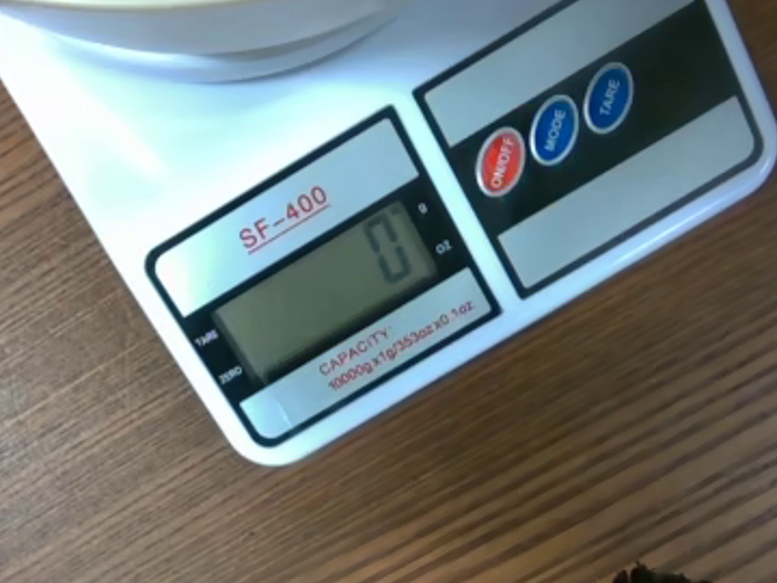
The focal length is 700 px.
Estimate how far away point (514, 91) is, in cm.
15.9
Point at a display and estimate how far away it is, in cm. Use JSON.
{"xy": [370, 266], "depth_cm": 16.5}
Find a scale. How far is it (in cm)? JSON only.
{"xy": [357, 210], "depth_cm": 16.2}
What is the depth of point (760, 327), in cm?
18.4
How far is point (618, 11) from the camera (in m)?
0.16
